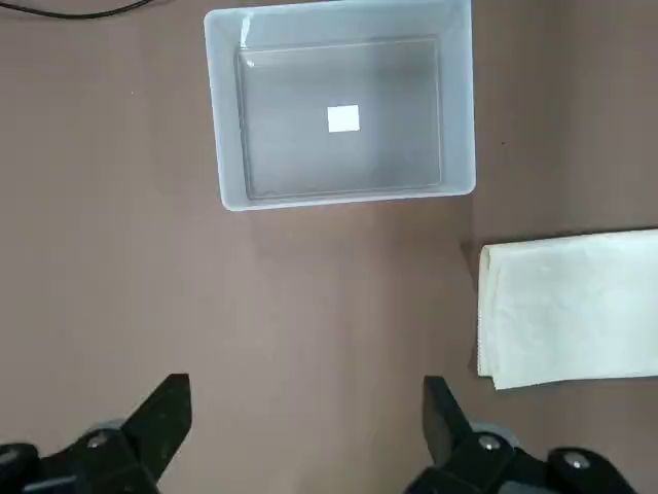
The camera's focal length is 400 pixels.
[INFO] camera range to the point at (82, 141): 59.2 cm
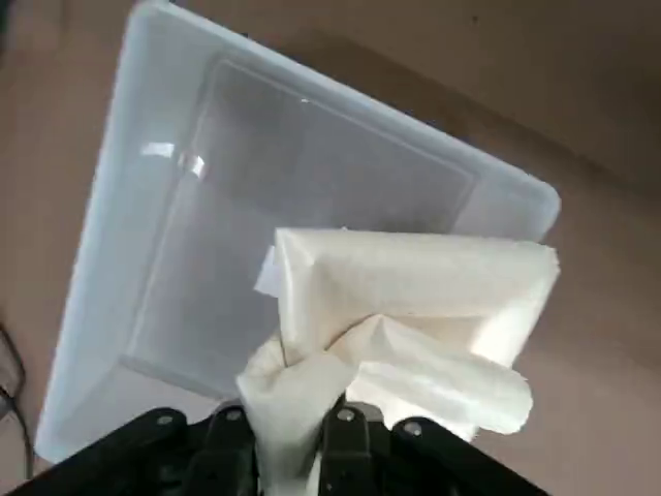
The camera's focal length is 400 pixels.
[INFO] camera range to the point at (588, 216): 31.8 cm
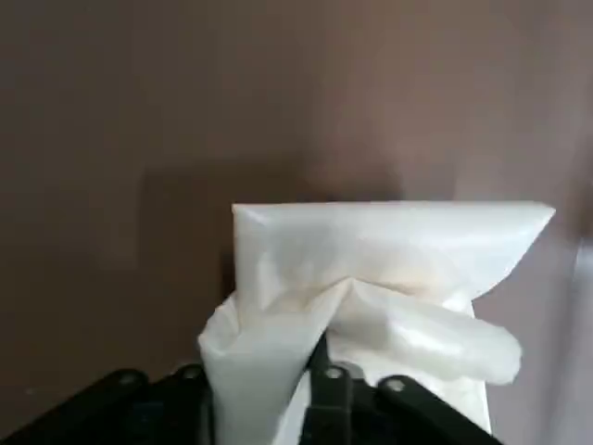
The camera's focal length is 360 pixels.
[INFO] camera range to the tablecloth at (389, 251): 16.0 cm
